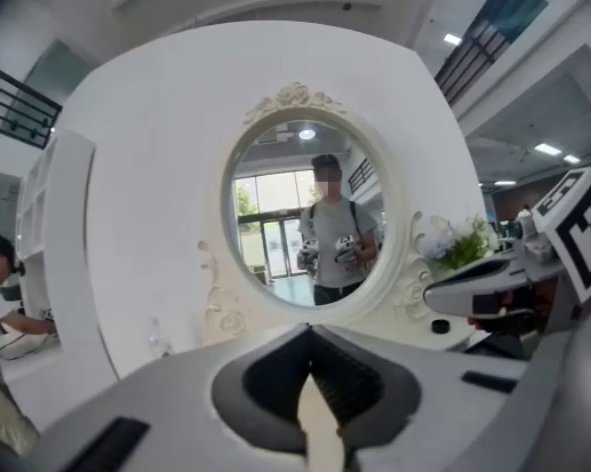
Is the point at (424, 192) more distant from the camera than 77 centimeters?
No.
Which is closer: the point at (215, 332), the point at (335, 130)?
The point at (215, 332).
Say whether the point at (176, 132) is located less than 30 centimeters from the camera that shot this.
No.
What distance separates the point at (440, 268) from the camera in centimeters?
About 39.8 centimeters.
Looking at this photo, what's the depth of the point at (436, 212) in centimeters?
About 42.8 centimeters.
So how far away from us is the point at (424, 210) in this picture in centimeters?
About 42.7 centimeters.
